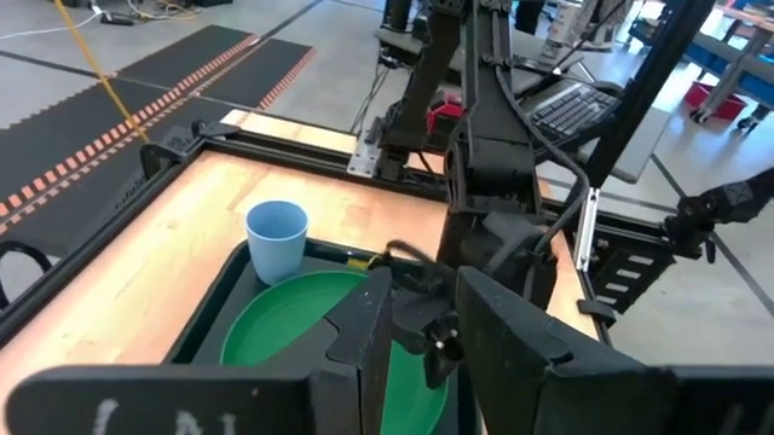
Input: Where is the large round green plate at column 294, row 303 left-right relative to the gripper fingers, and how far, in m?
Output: left: 0.138 m
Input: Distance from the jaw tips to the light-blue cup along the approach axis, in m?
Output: approx. 0.398 m
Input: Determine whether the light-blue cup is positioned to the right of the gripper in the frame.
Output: nope
